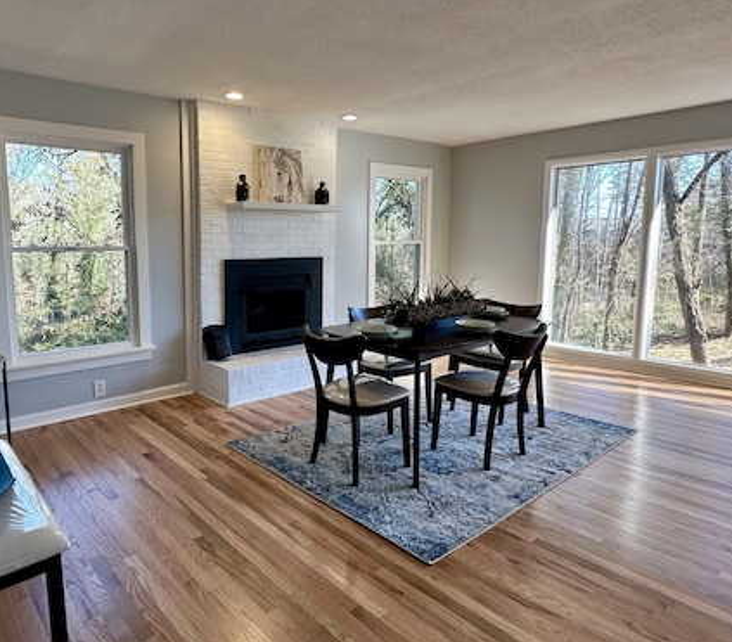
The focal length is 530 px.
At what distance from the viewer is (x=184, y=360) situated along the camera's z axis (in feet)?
15.6

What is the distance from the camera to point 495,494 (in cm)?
293

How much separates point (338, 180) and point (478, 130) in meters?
1.66

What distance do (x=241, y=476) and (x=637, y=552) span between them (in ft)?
6.97

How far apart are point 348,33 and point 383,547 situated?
105 inches

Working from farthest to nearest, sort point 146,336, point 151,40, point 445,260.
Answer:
point 445,260, point 146,336, point 151,40

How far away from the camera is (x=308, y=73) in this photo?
3590 mm

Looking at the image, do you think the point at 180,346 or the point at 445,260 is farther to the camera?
the point at 445,260

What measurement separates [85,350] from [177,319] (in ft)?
2.45

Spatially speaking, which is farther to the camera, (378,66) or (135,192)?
(135,192)

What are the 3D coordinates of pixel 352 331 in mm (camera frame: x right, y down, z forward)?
(-82, 63, 3372)

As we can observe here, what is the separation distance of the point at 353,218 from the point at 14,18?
3520mm

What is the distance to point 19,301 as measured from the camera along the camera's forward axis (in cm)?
392

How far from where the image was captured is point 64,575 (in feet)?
7.66

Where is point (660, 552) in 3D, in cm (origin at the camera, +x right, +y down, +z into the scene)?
(135, 106, 240)

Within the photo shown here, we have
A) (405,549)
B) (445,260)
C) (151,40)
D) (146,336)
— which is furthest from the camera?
(445,260)

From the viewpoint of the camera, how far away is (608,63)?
3349mm

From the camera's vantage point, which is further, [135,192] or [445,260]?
[445,260]

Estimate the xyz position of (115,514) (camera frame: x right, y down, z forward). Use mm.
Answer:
(-1271, 983, 2766)

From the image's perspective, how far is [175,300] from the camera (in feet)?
15.1

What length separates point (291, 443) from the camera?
3624 mm

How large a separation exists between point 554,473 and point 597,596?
1061 mm

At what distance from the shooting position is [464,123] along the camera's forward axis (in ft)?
17.5
